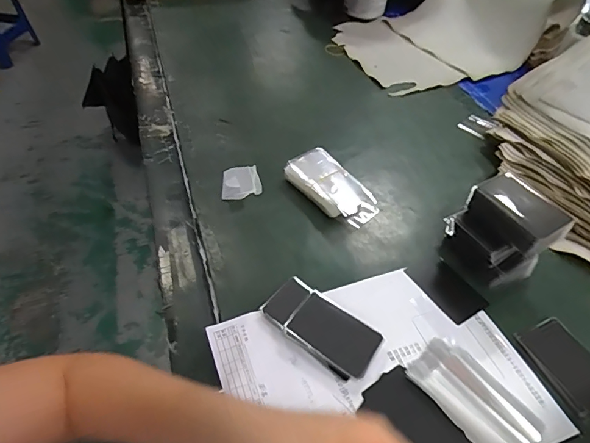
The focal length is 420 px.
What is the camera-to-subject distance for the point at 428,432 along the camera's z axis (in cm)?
38.6

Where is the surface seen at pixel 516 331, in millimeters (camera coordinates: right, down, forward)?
(236, 117, 465)

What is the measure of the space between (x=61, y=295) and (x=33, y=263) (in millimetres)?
192

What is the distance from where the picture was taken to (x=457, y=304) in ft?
1.571

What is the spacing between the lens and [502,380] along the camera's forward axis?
42.5cm

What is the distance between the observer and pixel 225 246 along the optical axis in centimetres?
51.2

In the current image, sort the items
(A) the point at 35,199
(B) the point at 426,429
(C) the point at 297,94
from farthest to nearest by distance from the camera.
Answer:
1. (A) the point at 35,199
2. (C) the point at 297,94
3. (B) the point at 426,429

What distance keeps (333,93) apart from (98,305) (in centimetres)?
100.2

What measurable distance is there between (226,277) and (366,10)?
2.504ft

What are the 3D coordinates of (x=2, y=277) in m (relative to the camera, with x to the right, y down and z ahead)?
(-0.968, 0.187, 1.311)

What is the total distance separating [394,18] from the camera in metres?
0.985

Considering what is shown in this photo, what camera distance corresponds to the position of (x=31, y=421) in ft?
0.941

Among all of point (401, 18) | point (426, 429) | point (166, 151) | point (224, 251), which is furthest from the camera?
point (401, 18)

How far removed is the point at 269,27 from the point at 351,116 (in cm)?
41.4

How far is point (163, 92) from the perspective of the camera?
2.502 ft

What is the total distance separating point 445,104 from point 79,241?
1.300 meters

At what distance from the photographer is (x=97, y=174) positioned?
1646 millimetres

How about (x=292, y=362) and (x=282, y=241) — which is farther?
(x=282, y=241)

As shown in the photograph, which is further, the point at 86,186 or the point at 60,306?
the point at 86,186

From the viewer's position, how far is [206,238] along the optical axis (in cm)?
51.2

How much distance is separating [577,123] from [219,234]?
51.2cm

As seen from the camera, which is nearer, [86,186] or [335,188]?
[335,188]

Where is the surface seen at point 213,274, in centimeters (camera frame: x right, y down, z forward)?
(-9.8, 6.2, 48.6)
